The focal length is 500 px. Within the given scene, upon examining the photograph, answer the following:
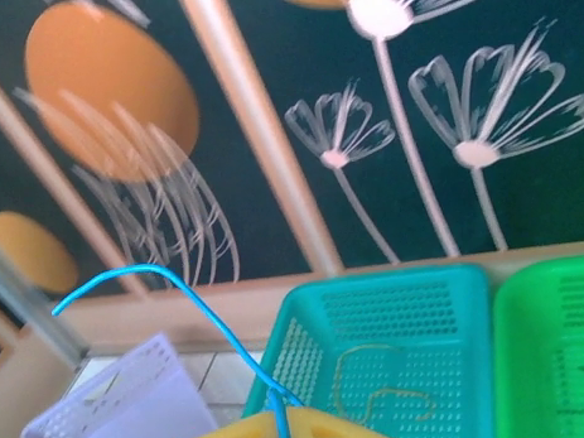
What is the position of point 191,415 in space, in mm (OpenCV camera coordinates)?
(-148, 289, 709)

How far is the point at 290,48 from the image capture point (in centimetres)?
50.7

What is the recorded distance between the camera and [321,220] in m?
0.63

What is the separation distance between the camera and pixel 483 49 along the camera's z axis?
1.512ft

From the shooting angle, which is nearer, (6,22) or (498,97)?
(498,97)

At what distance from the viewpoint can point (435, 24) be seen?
45.9 cm

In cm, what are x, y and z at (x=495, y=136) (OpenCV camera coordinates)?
(20.2, -8.1, 50.7)

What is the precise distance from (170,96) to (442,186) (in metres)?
0.32

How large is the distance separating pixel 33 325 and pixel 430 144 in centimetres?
80.7

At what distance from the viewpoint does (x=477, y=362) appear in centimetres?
48.6

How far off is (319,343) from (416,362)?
134 millimetres

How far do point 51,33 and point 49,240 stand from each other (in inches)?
14.47

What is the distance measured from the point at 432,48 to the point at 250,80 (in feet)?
0.61

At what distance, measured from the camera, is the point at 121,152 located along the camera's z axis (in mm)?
651

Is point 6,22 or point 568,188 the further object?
point 6,22

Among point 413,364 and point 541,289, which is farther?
point 413,364

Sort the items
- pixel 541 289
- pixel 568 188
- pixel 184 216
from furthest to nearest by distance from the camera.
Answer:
pixel 184 216
pixel 541 289
pixel 568 188

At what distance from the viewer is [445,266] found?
61.0 centimetres

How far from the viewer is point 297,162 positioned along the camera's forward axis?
1.930 feet

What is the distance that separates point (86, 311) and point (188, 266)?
11.75 inches

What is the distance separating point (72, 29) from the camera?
559 millimetres

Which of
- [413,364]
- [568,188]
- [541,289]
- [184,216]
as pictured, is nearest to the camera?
[568,188]

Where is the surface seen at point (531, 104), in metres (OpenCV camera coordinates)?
(0.224, -0.107, 0.478)
